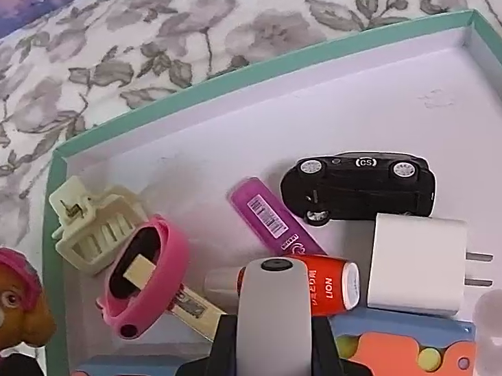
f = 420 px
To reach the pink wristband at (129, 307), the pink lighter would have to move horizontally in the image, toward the left.
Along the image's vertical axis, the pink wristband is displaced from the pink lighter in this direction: down.
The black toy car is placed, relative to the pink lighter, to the right in this shot.
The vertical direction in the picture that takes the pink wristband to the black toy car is up.
